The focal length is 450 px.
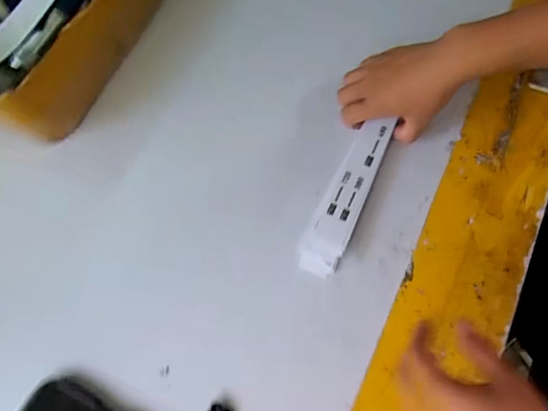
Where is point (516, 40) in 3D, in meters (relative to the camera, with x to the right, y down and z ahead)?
(0.209, -0.143, 0.359)

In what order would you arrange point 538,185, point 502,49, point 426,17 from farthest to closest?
point 426,17 > point 538,185 > point 502,49

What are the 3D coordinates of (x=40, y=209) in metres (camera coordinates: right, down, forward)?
(-0.261, 0.004, 0.572)

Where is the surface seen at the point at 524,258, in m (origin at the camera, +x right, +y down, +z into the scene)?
(0.251, 0.053, 0.418)

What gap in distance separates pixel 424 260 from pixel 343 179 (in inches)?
4.60

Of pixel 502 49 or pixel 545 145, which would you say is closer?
pixel 502 49

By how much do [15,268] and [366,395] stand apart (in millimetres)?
409

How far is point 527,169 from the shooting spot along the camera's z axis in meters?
0.444

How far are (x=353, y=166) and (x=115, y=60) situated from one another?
31.0cm

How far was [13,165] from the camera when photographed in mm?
572

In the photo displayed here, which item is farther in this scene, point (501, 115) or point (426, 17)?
point (426, 17)

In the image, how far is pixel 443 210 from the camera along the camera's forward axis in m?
0.451

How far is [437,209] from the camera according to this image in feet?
1.491

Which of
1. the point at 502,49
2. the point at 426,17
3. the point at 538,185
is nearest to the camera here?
the point at 502,49

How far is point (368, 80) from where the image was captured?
445mm

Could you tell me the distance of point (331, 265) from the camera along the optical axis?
453 mm

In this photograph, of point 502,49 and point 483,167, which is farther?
point 483,167

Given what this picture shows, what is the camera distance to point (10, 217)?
56.6 centimetres

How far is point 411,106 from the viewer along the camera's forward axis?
1.387ft

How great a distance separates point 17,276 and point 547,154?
0.595 m

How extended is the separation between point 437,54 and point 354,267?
0.219 meters

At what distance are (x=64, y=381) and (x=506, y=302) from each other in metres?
0.427

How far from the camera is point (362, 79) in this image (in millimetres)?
453
